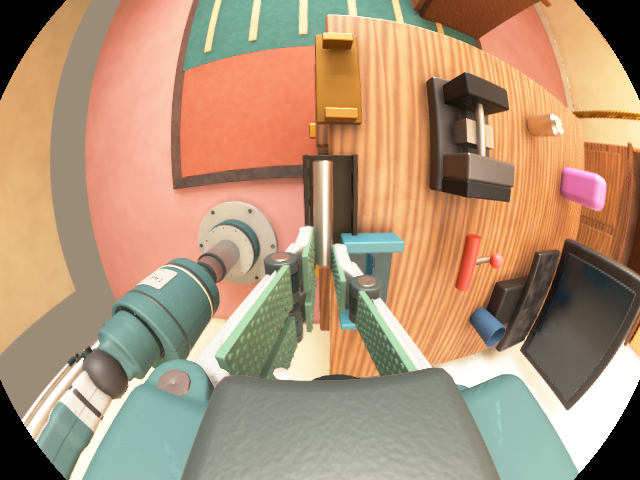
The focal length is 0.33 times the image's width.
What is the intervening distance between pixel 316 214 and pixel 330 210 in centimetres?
1.2

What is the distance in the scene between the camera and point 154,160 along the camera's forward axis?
1.108 metres

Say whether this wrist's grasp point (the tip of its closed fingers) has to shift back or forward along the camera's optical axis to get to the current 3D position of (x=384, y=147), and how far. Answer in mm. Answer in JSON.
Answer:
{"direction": "forward", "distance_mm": 218}

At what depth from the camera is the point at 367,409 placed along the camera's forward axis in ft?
0.055

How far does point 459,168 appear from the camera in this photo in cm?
30.4

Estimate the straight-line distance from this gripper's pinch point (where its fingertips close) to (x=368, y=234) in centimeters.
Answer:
27.0

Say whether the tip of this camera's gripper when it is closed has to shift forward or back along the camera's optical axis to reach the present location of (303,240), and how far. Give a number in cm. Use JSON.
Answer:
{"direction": "back", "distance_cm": 2.8}

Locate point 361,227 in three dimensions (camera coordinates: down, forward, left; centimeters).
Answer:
(-2.7, 44.6, -8.9)

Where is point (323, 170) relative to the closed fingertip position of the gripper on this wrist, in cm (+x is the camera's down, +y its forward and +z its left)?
(-7.7, -1.7, 0.0)

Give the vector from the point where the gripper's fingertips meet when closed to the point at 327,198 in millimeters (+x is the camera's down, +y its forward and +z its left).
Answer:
(-56, -9, -3)

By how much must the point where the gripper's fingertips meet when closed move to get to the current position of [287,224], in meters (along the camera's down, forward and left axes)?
(-0.118, 1.091, 0.201)

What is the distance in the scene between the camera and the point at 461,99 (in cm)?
26.9

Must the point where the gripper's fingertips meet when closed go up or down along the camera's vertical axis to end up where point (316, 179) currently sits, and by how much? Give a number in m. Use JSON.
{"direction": "up", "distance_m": 0.071}

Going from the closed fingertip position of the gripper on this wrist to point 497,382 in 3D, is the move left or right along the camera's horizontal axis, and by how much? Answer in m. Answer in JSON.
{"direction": "right", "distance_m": 0.041}

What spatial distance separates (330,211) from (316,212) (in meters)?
0.011

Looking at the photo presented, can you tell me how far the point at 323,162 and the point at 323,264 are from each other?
0.086 metres

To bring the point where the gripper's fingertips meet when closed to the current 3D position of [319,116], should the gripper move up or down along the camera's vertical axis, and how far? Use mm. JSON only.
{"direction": "up", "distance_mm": 261}

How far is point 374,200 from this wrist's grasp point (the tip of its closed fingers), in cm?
29.7

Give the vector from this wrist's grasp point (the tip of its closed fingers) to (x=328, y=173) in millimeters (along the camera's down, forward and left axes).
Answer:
(-76, -15, -3)

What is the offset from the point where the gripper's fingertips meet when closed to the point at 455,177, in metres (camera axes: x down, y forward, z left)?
(-0.139, 0.148, -0.248)
